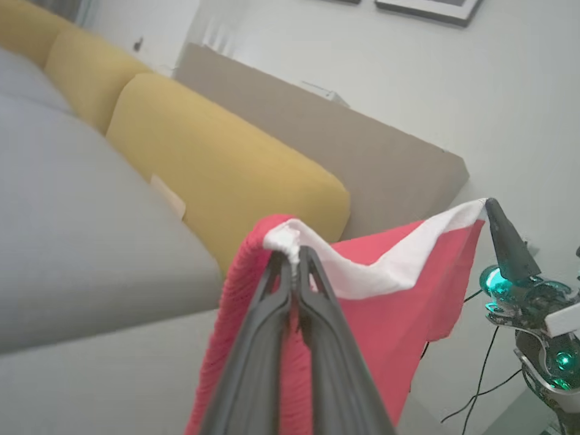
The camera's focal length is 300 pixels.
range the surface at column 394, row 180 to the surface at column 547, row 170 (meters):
0.473
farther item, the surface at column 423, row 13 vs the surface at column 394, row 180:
surface at column 423, row 13
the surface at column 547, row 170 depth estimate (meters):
0.894
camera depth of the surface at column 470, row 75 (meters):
1.051
